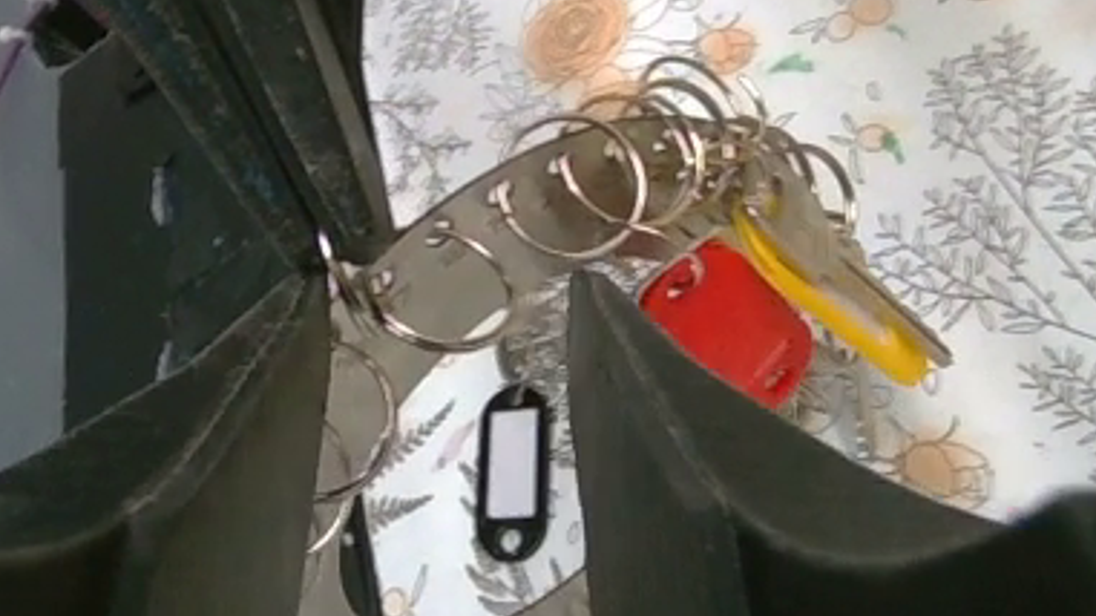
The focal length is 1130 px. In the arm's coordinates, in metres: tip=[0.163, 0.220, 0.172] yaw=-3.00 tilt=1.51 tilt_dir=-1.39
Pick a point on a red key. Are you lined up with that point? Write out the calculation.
Red key: at (714, 303)
Spot straight below the gripper: (445, 296)
Offset right in the image: about 0.019 m
Offset up in the image: about 0.018 m
Image right, in the arm's axes = (cos(yaw), sin(yaw)) = (cos(-3.00), sin(-3.00)) = (-0.990, -0.141)
Image up, in the arm's axes = (-sin(yaw), cos(yaw)) = (0.141, -0.990)
Move = offset right * image right + offset up * image up = 0.019 * (-0.990, -0.141) + 0.018 * (0.141, -0.990) = (-0.016, -0.020) m
Target = tip + move = (0.163, 0.220) + (-0.016, -0.020) = (0.147, 0.200) m
Length of the move = sqrt((-0.016)^2 + (-0.020)^2) = 0.026 m
Lined up (within 0.02 m)? 0.026 >= 0.02, so no
